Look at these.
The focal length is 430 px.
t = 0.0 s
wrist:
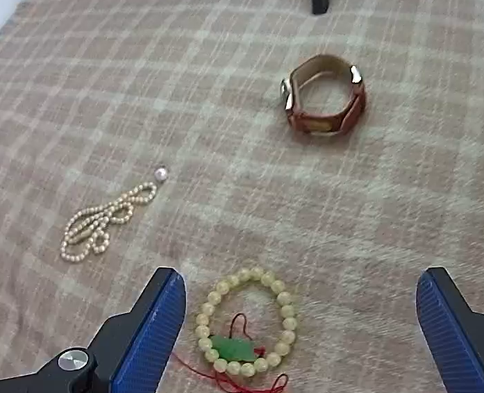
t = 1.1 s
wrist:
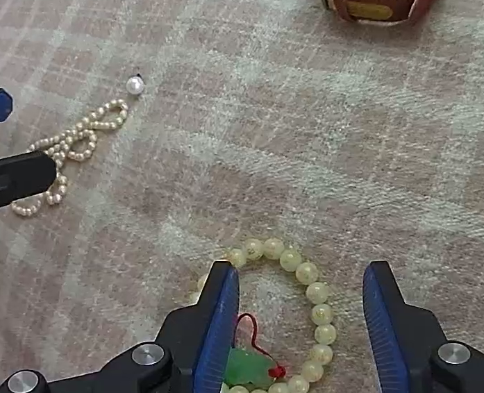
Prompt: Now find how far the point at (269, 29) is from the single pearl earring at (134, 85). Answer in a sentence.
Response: A string stretched from the single pearl earring at (134, 85) to the point at (269, 29) would measure 3 in.

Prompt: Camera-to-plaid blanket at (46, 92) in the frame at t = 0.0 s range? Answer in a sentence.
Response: The plaid blanket at (46, 92) in the frame at t = 0.0 s sits 16 in from the camera.

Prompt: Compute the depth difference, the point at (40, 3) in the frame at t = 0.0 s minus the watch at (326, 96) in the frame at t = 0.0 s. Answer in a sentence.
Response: Taking the watch at (326, 96) in the frame at t = 0.0 s as the reference, the point at (40, 3) in the frame at t = 0.0 s is farther away by 9 in.

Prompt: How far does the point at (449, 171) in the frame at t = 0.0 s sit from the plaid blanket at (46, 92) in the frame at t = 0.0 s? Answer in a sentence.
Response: The point at (449, 171) in the frame at t = 0.0 s lies at a distance from the plaid blanket at (46, 92) in the frame at t = 0.0 s of about 15 in.

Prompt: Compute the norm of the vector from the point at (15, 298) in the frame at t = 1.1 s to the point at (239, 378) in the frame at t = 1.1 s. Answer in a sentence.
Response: A straight line from the point at (15, 298) in the frame at t = 1.1 s to the point at (239, 378) in the frame at t = 1.1 s would be 5 in long.

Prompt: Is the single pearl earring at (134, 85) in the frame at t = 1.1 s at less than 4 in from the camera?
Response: no

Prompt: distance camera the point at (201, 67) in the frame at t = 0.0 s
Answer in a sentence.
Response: The point at (201, 67) in the frame at t = 0.0 s is at a depth of 14 in.

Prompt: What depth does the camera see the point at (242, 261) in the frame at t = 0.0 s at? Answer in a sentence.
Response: The point at (242, 261) in the frame at t = 0.0 s has a depth from the camera of 10 in.

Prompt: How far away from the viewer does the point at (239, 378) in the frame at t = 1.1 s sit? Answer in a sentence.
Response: In camera coordinates, the point at (239, 378) in the frame at t = 1.1 s has a depth of 6 in.

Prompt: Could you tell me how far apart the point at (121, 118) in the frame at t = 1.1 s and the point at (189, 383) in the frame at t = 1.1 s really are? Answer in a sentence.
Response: Going straight from the point at (121, 118) in the frame at t = 1.1 s to the point at (189, 383) in the frame at t = 1.1 s covers 6 in.

